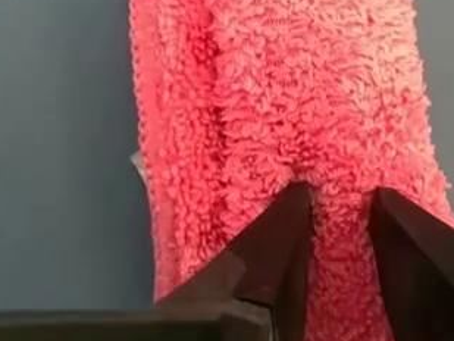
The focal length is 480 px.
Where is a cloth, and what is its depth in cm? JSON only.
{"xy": [338, 247], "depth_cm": 10.5}
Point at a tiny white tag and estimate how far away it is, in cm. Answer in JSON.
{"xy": [135, 163], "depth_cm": 11.6}
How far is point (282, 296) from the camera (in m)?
0.064
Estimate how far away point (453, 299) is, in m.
0.063
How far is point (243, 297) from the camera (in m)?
0.060
